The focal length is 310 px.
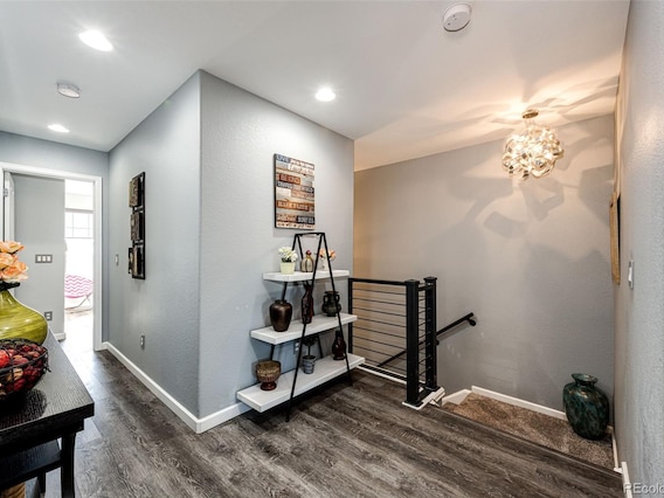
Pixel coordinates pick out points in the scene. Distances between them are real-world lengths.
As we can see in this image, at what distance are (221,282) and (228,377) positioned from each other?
0.72 meters

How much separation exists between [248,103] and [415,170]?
256 cm

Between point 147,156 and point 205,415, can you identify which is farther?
point 147,156

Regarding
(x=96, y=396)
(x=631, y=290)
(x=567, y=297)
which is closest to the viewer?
(x=631, y=290)

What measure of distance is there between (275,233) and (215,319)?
855 mm

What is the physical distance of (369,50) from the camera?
78.6 inches

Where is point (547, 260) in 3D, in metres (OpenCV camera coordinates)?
(2.25, 0.12, 3.30)

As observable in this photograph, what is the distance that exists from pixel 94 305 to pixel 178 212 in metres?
2.44

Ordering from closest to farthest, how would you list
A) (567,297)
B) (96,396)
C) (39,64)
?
(39,64), (96,396), (567,297)

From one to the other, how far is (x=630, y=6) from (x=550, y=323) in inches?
106

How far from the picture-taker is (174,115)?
2.44 meters

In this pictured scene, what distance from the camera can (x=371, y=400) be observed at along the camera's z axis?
2.64m

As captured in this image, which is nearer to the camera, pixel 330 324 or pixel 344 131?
pixel 330 324

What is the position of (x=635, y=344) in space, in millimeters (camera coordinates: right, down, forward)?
(1441, 453, 1511)

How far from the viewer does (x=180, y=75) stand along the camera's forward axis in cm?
222

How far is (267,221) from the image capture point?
102 inches

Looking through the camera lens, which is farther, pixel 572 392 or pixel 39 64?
pixel 572 392

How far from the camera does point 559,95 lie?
2632 millimetres

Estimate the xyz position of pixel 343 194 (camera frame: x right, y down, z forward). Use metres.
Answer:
(0.12, -0.59, 3.39)

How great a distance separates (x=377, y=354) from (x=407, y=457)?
8.71ft

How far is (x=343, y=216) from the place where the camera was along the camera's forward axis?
11.2 ft

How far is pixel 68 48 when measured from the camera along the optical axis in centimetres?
190

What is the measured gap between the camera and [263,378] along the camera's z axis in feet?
7.82
